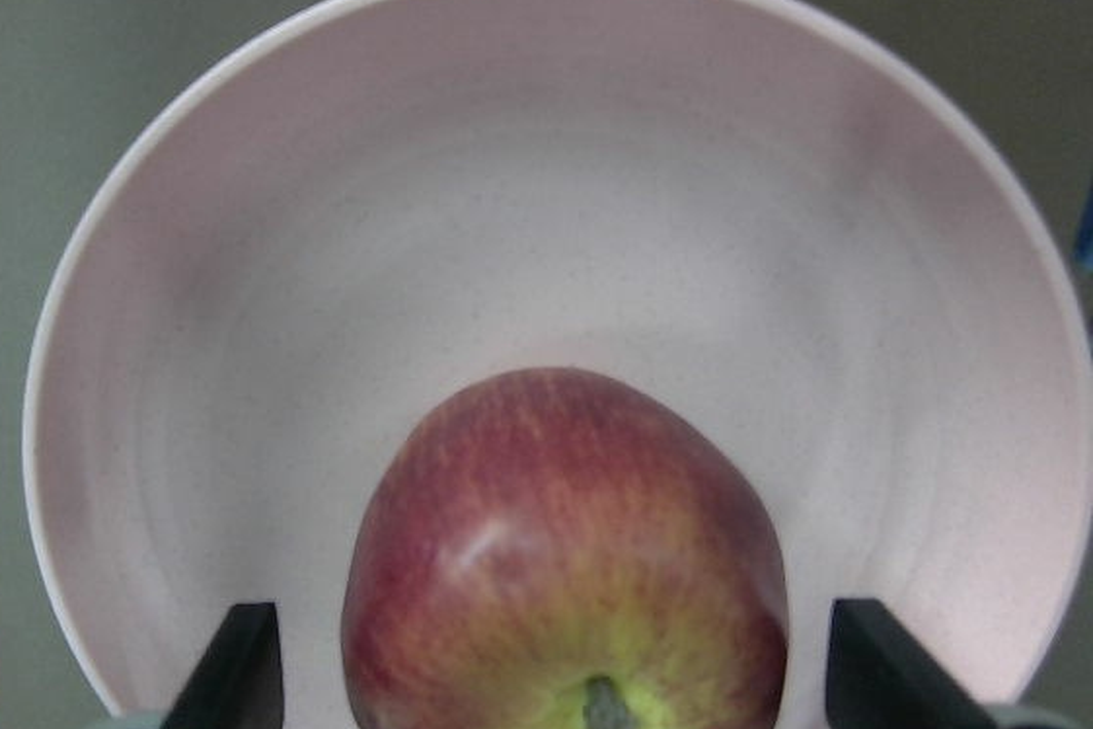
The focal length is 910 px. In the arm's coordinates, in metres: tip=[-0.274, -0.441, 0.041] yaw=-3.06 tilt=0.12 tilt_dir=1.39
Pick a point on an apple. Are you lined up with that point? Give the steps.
Apple: at (562, 628)
Where the gripper would land: (550, 627)
Error right in the picture ≈ 0.001 m
Error up in the picture ≈ 0.020 m
Picture right, in the arm's axes = (cos(yaw), sin(yaw)) = (cos(-3.06), sin(-3.06)) = (-0.997, -0.082)
Picture up, in the arm's axes = (-sin(yaw), cos(yaw)) = (0.082, -0.997)
Move = error right × picture right + error up × picture up = 0.001 × (-0.997, -0.082) + 0.020 × (0.082, -0.997) = (0.001, -0.020) m
Target = tip + move = (-0.274, -0.441) + (0.001, -0.020) = (-0.273, -0.461) m
Distance to move = √(0.001² + (-0.020)²) = 0.02002 m
Lined up (within 0.02 m)? 0.02002 ≥ 0.02, so no
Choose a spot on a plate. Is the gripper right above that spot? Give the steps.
Plate: at (640, 170)
Where the gripper would land: (550, 627)
Error right in the picture ≈ 0.016 m
Error up in the picture ≈ 0.075 m
Picture right, in the arm's axes = (cos(yaw), sin(yaw)) = (cos(-3.06), sin(-3.06)) = (-0.997, -0.082)
Picture up, in the arm's axes = (-sin(yaw), cos(yaw)) = (0.082, -0.997)
Move = error right × picture right + error up × picture up = 0.016 × (-0.997, -0.082) + 0.075 × (0.082, -0.997) = (-0.010, -0.076) m
Target = tip + move = (-0.274, -0.441) + (-0.010, -0.076) = (-0.284, -0.517) m
Distance to move = √((-0.010)² + (-0.076)²) = 0.077 m
Lined up (within 0.02 m)? 0.077 ≥ 0.02, so no
